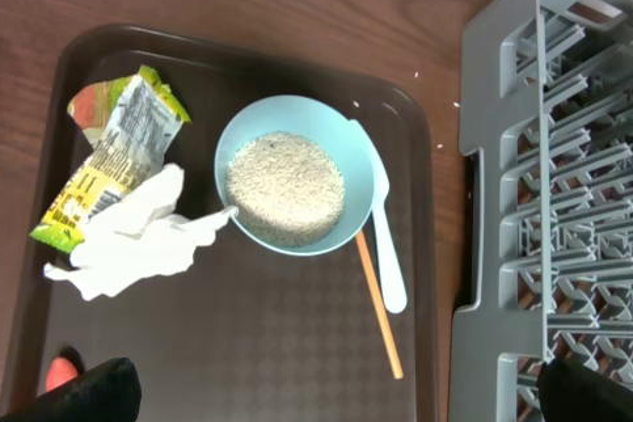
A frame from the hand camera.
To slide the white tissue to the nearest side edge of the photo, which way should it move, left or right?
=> left
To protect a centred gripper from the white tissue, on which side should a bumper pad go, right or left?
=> left
